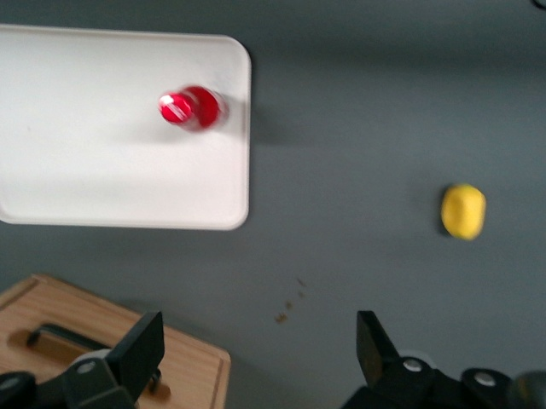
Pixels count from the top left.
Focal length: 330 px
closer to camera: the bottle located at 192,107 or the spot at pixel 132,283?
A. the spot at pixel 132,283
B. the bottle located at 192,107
B. the bottle located at 192,107
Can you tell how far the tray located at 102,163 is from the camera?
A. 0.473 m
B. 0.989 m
A. 0.473 m
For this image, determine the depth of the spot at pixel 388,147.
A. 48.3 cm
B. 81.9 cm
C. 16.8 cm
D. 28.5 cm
A. 48.3 cm
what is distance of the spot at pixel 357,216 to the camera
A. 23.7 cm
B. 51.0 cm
B. 51.0 cm
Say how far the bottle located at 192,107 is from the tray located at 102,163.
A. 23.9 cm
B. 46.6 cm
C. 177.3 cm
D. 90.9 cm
A. 23.9 cm
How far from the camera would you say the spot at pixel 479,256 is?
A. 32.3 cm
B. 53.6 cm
B. 53.6 cm
